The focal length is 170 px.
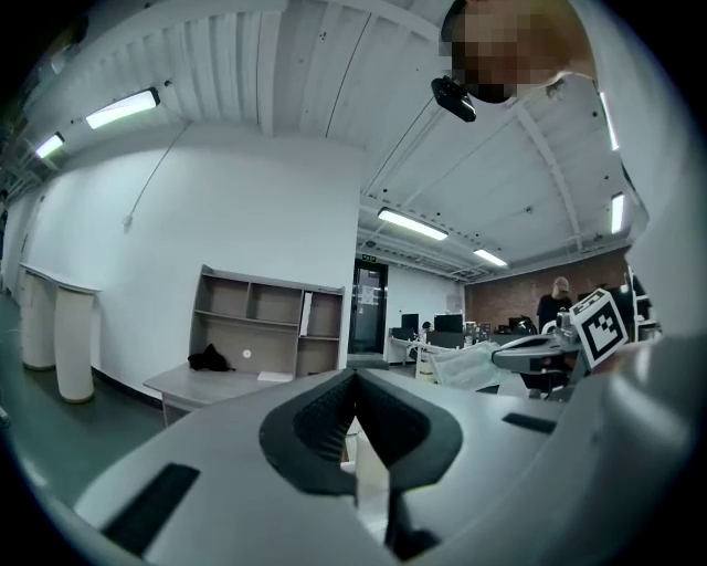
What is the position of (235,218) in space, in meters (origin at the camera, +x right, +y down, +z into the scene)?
(-0.869, -0.486, 1.034)

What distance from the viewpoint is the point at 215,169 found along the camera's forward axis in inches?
40.10

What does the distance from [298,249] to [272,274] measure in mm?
263

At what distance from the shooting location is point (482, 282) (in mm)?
5026

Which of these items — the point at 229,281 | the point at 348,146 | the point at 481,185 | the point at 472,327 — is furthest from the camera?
the point at 472,327

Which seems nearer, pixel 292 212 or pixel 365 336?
pixel 292 212

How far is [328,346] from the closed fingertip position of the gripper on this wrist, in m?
1.064

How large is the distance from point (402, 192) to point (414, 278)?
3286 mm

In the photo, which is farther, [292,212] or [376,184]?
[376,184]

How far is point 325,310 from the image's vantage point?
113.2 cm

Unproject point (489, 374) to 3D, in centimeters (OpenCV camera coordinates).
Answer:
(22.3, 14.8, 20.6)

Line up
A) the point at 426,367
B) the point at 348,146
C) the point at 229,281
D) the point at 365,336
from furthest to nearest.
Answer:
the point at 365,336 > the point at 426,367 > the point at 348,146 > the point at 229,281

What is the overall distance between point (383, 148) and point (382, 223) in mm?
1418

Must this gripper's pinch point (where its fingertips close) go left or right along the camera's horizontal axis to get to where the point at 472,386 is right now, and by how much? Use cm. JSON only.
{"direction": "right", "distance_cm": 18.1}

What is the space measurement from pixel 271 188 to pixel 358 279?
3.678 metres

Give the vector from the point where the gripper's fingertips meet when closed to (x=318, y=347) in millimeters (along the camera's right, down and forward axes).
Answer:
(-241, 378, 956)

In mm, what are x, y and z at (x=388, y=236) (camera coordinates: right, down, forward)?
(757, -1039, 3482)

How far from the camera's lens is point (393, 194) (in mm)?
2346

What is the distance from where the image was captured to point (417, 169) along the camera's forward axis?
183.2 cm

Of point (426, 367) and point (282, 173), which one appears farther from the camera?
point (426, 367)

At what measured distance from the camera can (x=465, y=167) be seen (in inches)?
63.53

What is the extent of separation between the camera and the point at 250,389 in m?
0.655

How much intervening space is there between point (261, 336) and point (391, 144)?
2254 millimetres

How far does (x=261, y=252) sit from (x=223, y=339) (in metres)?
0.634

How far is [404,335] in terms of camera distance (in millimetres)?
3887

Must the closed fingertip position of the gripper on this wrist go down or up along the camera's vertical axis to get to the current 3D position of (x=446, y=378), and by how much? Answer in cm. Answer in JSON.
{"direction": "down", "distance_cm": 9.4}

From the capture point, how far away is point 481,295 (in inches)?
199.42
